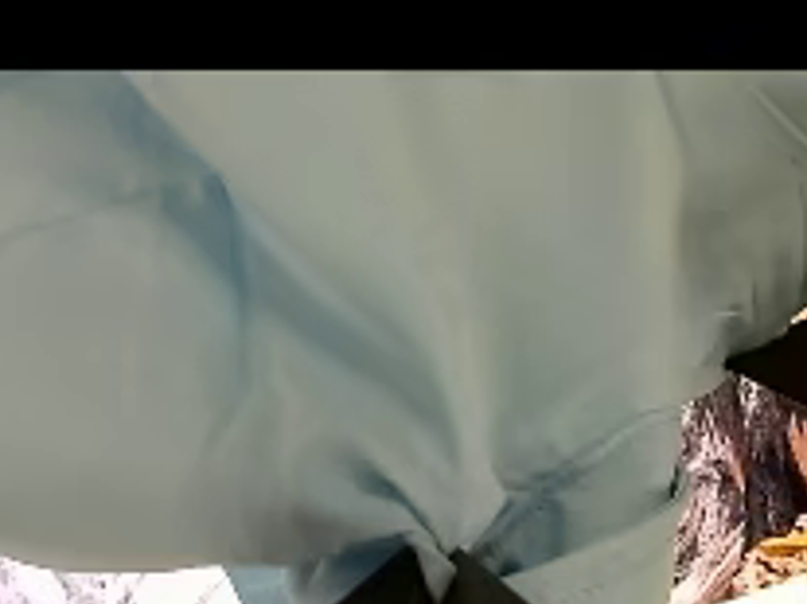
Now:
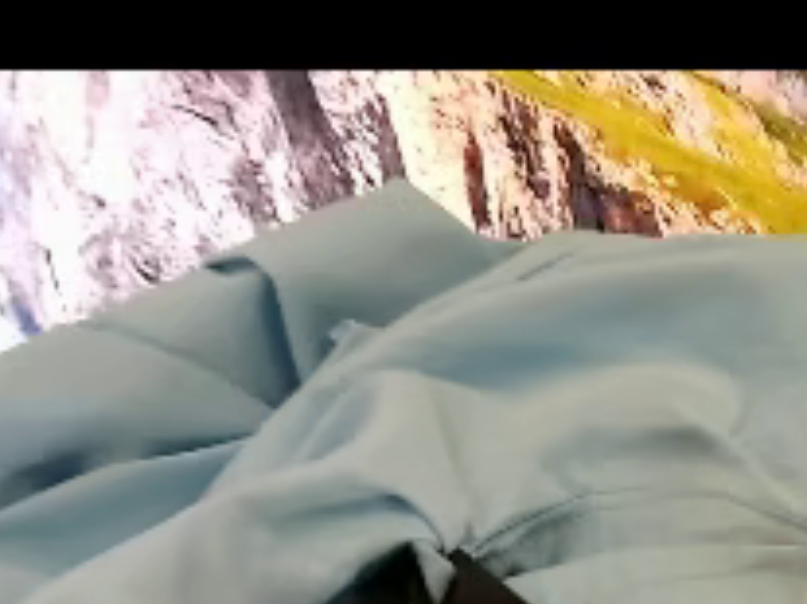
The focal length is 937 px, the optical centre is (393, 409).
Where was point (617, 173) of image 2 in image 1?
out of view
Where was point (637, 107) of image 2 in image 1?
out of view
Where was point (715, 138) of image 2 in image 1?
out of view
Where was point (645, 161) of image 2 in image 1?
out of view
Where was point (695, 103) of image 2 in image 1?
out of view
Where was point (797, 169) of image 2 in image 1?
out of view
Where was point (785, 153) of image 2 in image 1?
out of view
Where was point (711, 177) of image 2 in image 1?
out of view
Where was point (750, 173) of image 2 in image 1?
out of view
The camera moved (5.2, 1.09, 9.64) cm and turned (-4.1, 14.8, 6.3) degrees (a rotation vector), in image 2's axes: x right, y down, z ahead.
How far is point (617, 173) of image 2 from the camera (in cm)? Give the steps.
Same point in image 1: out of view, so can't triangulate
Depth by eye ≈ 43.9 cm
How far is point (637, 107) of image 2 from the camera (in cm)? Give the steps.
Same point in image 1: out of view, so can't triangulate
Depth by eye ≈ 44.2 cm
